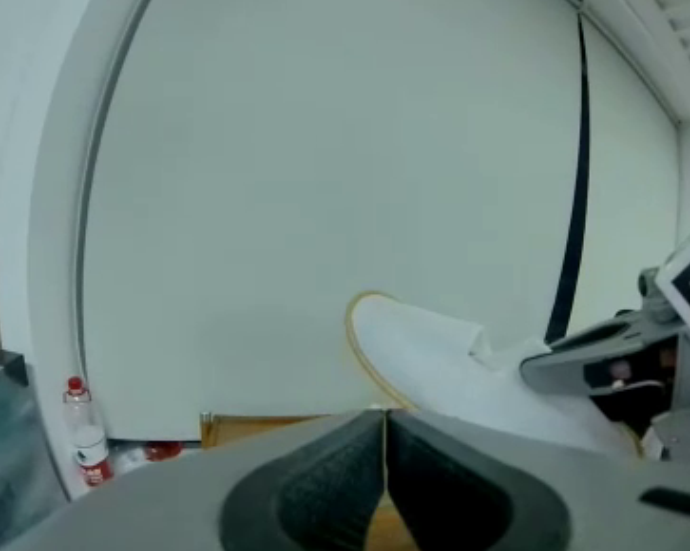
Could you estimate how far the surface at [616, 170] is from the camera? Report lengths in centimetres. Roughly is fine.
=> Roughly 111 centimetres.
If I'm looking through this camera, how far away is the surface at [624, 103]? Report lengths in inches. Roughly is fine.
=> Roughly 43 inches.
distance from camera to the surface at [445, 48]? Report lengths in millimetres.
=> Roughly 761 millimetres.
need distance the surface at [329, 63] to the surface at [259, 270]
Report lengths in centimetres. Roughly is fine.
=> Roughly 59 centimetres.
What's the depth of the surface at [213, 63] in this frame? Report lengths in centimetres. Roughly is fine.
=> Roughly 59 centimetres.
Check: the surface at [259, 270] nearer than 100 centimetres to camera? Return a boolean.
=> True
